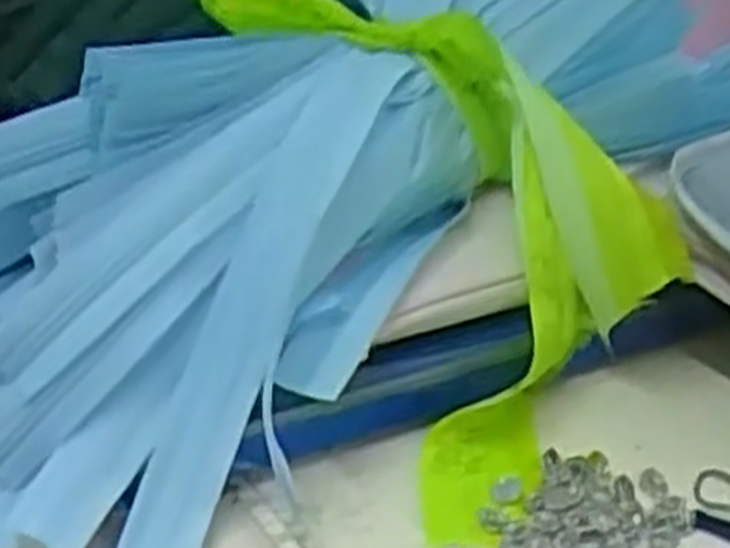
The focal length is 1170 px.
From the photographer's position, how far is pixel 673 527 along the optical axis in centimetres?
47.4

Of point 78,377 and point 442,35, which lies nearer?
point 78,377

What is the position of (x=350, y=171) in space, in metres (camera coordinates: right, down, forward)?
(-0.007, -0.047, 0.553)

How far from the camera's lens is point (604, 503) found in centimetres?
48.8

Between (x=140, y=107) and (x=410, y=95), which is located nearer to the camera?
(x=140, y=107)

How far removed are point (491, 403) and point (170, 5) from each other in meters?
0.292

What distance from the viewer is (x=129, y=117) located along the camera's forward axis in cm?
49.9

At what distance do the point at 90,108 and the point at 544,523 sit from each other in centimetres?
26.2

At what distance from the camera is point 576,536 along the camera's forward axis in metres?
0.470

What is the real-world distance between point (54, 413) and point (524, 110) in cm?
26.4

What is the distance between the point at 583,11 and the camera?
0.651 m

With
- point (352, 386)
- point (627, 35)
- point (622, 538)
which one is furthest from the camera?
point (627, 35)

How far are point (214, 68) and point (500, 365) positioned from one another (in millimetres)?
186

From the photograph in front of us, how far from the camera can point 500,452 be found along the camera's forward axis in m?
0.524

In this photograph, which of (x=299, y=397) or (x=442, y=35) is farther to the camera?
(x=442, y=35)

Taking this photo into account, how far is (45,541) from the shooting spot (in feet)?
1.502

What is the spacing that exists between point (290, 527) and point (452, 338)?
4.74 inches

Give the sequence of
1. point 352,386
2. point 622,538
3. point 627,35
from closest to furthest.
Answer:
point 622,538 < point 352,386 < point 627,35

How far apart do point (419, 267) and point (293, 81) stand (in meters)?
0.106

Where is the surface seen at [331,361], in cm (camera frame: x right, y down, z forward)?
(-1.5, 3.8, 51.4)

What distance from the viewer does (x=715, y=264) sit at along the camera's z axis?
53.5 cm

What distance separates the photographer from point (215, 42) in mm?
543

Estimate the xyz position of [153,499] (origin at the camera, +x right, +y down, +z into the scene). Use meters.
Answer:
(-0.086, 0.092, 0.472)
